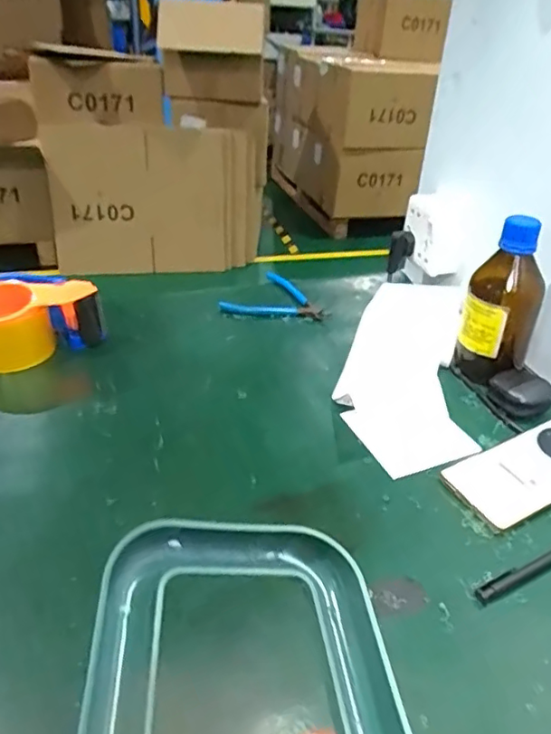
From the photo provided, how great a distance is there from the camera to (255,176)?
250.9cm

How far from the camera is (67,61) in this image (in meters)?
1.987

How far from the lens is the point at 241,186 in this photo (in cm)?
260.9

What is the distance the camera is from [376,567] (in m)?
0.445

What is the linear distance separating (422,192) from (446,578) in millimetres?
570

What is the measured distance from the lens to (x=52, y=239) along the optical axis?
236.2 cm

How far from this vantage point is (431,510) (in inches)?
19.38

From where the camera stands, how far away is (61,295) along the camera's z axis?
651mm

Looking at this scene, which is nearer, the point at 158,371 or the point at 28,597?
the point at 28,597

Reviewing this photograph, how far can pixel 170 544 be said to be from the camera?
258 mm

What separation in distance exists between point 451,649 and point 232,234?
8.387 ft

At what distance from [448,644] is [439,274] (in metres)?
0.524

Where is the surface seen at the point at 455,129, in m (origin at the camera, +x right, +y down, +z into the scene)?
(0.241, -0.317, 0.757)

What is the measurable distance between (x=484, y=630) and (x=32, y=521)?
36.0 cm

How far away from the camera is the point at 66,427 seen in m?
0.566

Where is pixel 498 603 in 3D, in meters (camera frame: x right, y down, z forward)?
(0.164, 0.174, 0.415)

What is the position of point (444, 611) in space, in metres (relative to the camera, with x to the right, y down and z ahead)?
(0.123, 0.177, 0.410)

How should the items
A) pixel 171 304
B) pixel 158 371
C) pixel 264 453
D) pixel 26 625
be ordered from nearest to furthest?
pixel 26 625, pixel 264 453, pixel 158 371, pixel 171 304

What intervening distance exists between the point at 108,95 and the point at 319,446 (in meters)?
2.179

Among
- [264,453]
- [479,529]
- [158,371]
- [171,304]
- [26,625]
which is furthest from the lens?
[171,304]

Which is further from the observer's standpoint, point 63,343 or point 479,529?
point 63,343

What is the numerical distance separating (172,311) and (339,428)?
298 millimetres

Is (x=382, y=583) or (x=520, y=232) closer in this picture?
(x=382, y=583)
